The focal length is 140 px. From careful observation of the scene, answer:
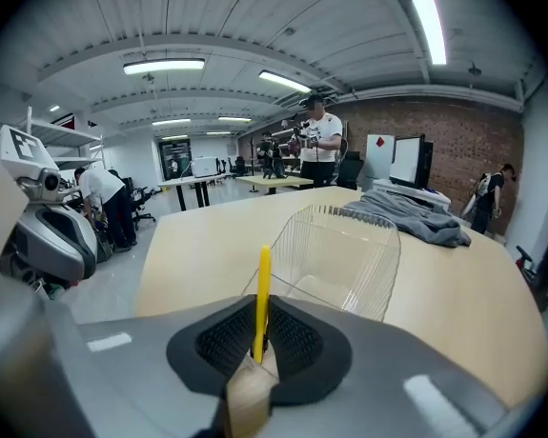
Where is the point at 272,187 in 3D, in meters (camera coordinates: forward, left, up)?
(1.279, 0.016, 0.287)

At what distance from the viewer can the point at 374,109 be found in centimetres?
257.9

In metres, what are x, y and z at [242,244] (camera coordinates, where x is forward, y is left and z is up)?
(0.306, 0.069, -0.055)

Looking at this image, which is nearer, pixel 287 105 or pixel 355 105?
pixel 355 105

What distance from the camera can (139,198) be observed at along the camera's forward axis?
2106mm

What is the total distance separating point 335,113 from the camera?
11.249 feet

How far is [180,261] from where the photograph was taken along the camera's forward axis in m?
0.245

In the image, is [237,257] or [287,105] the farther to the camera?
[287,105]

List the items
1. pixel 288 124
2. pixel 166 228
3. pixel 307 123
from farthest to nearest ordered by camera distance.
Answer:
pixel 288 124
pixel 307 123
pixel 166 228

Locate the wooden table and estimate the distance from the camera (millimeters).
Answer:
(202, 241), 314 millimeters

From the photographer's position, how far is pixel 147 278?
19.3 cm

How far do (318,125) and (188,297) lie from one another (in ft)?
5.846

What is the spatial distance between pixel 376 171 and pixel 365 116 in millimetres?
1586

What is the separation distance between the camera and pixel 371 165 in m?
2.590

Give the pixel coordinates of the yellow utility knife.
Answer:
[264,299]

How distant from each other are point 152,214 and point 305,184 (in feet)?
11.534

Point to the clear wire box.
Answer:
[339,256]

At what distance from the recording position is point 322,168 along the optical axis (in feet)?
5.137

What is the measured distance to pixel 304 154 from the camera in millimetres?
1600

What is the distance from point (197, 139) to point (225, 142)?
1.165 meters
